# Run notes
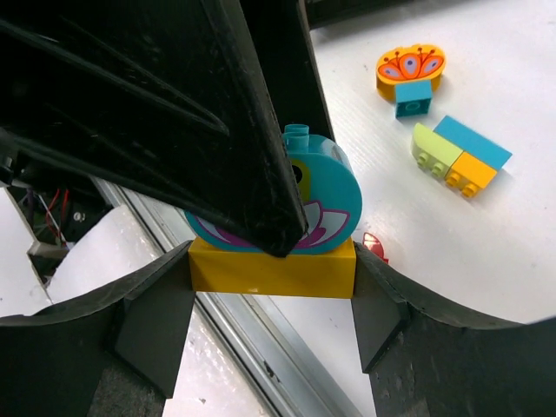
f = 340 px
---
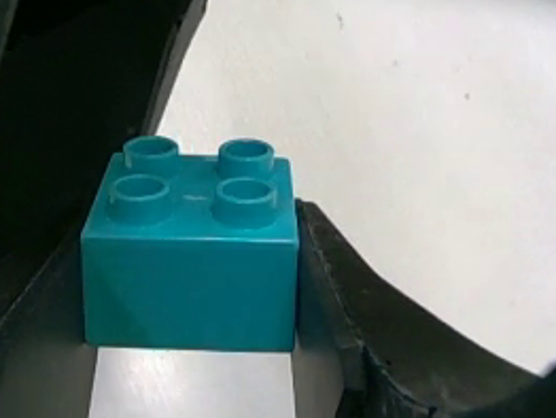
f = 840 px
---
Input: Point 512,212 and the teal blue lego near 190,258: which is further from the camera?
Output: point 512,212
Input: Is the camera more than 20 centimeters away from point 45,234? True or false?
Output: false
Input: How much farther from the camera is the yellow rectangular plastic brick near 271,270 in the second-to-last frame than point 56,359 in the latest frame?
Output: 2.3 centimeters
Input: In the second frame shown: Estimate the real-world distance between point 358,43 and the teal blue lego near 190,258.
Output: 33.7 centimeters
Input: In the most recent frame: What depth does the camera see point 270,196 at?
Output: 12.4 centimeters
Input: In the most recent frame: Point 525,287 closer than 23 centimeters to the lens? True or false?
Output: false
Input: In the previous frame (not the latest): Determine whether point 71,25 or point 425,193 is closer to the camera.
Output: point 71,25
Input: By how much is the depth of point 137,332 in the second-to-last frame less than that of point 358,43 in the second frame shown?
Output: 35.2 centimeters
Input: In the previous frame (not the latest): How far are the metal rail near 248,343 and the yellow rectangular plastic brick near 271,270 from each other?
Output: 24.5 centimeters
